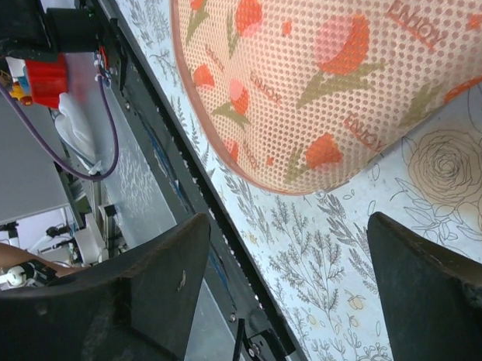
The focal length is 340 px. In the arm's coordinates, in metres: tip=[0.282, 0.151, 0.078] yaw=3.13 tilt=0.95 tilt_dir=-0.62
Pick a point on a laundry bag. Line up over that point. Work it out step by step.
Laundry bag: at (347, 75)
Spot straight below the gripper: (386, 177)
Error right in the picture ~ 0.003 m
Error up in the picture ~ 0.060 m
Picture right, in the arm's axes = (cos(yaw), sin(yaw)) = (cos(3.13), sin(3.13)) = (-1.000, 0.012)
Picture up, in the arm's axes = (-sin(yaw), cos(yaw)) = (-0.012, -1.000)
Move = error right * picture right + error up * picture up = 0.003 * (-1.000, 0.012) + 0.060 * (-0.012, -1.000) = (-0.004, -0.060) m
Target = tip + move = (0.282, 0.151) + (-0.004, -0.060) = (0.278, 0.091) m
Distance to move = sqrt((-0.004)**2 + (-0.060)**2) = 0.060 m
Lined up before moving (within 0.02 m)? 0.060 >= 0.02, so no
